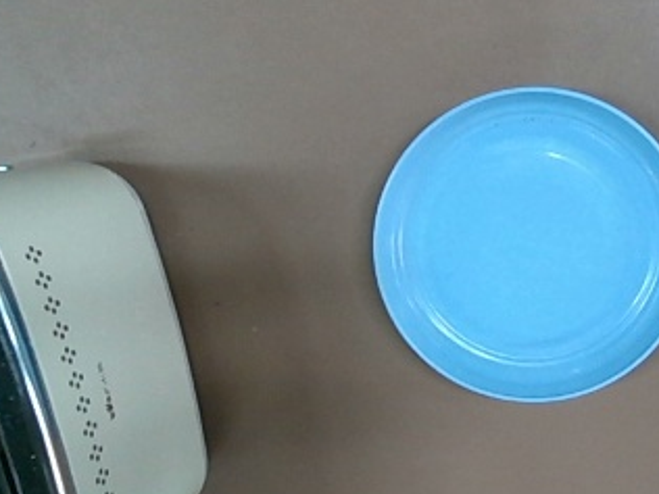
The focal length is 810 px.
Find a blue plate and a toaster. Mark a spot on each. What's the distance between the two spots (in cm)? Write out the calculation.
Blue plate: pixel (534, 249), depth ≈ 51.6 cm
Toaster: pixel (3, 297), depth ≈ 36.7 cm
Gap in the image plane ≈ 26.1 cm
Depth gap = 51.6 - 36.7 = 14.9 cm
Straight-line distance = √(gap in the image plane² + depth gap²) = √(26.1² + 14.9²) = 30.1 cm
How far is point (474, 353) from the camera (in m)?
0.53
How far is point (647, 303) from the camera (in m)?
0.51
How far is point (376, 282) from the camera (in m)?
0.54
